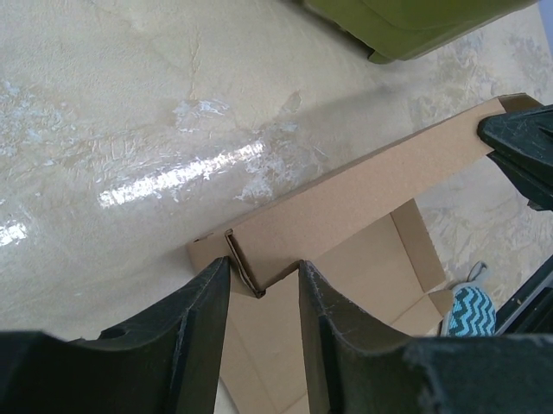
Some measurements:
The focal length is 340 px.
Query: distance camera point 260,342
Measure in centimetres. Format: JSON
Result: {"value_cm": 27.2}
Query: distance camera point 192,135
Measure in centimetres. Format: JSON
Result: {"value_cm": 26.2}
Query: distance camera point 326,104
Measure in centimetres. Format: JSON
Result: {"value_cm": 32.7}
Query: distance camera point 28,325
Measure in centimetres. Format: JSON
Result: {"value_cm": 20.5}
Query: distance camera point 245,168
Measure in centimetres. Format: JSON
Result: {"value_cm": 28.1}
